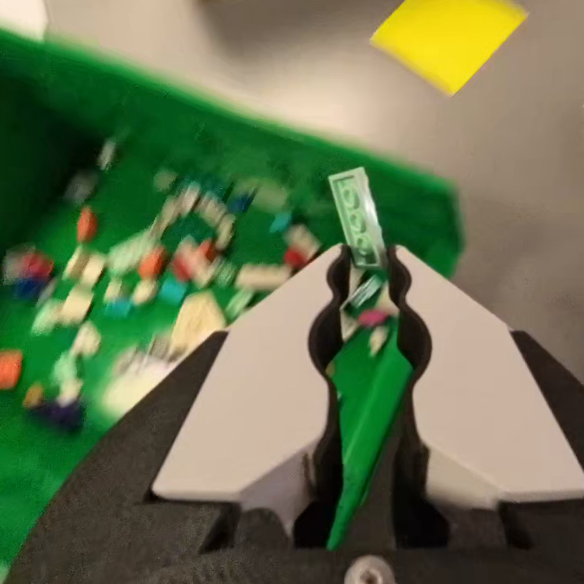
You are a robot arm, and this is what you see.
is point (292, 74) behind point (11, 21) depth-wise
no

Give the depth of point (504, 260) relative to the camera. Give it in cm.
25.2 cm

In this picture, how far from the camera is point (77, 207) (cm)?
33.3 cm

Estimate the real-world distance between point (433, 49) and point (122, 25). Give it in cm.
24.0 cm

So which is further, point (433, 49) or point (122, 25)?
point (122, 25)

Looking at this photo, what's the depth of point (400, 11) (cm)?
30.8 cm

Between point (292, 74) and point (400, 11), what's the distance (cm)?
9.4 cm

